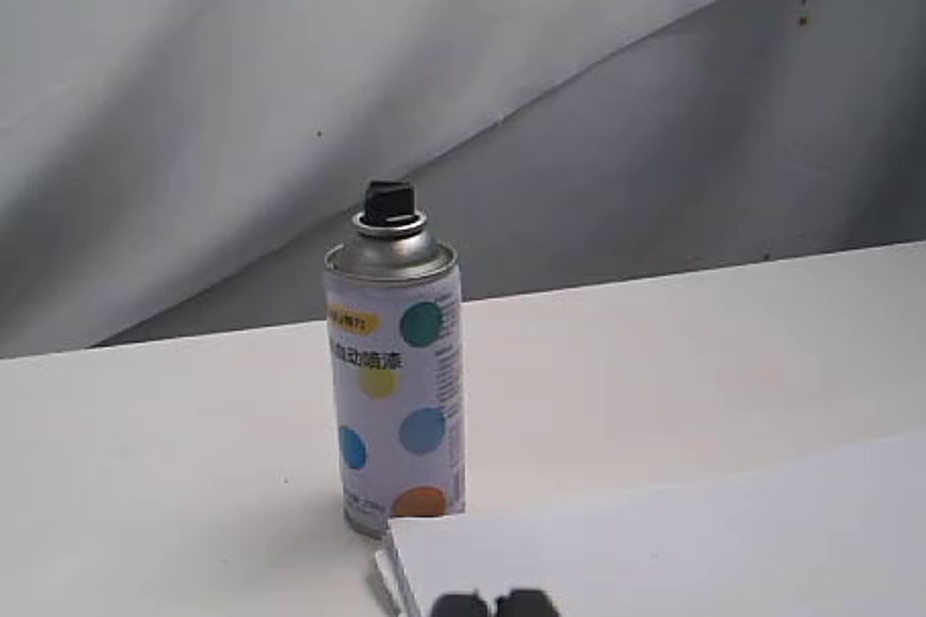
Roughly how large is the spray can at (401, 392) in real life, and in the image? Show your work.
Real size ≈ 15.0 cm
Edge pixels: (383, 181), (412, 514)
Size in pixels = √((412 − 383)² + (514 − 181)²) = 334 px
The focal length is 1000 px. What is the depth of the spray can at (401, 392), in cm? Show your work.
Depth = focal length × real size ÷ size in pixels = 1000 × 15.0 ÷ 334 = 44.9 cm
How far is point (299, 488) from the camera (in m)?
0.519
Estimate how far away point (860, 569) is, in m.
0.443
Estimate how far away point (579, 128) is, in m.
1.015
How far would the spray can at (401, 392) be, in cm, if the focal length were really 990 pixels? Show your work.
Depth = focal length × real size ÷ size in pixels = 990 × 15.0 ÷ 334 = 44.5 cm
